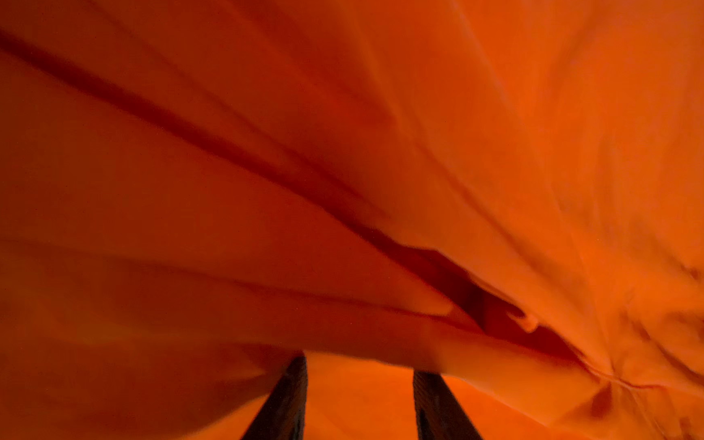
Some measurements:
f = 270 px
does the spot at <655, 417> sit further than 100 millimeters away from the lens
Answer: Yes
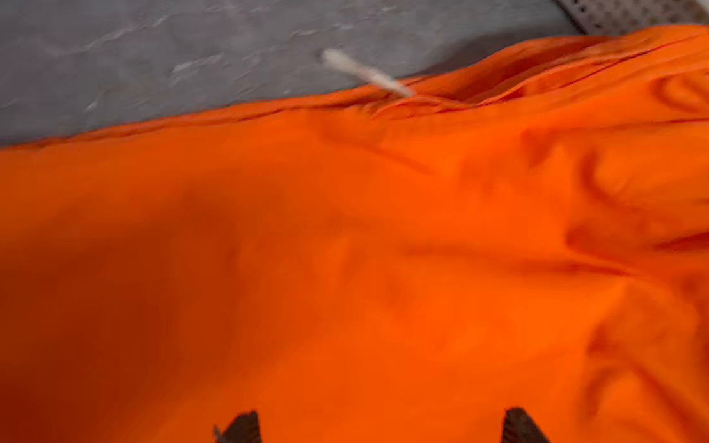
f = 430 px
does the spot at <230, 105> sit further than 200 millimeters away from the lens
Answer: Yes
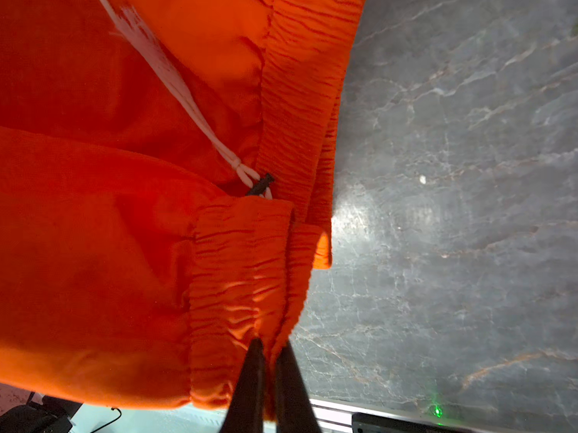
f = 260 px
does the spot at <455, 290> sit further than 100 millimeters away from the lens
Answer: Yes
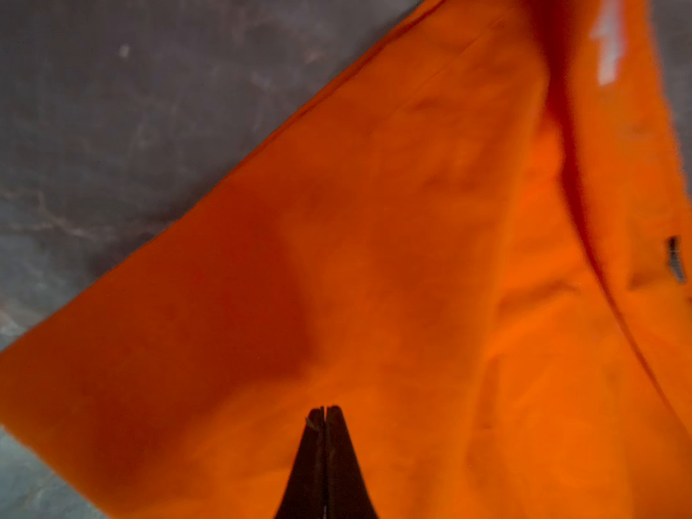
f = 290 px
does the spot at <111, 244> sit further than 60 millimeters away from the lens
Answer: Yes
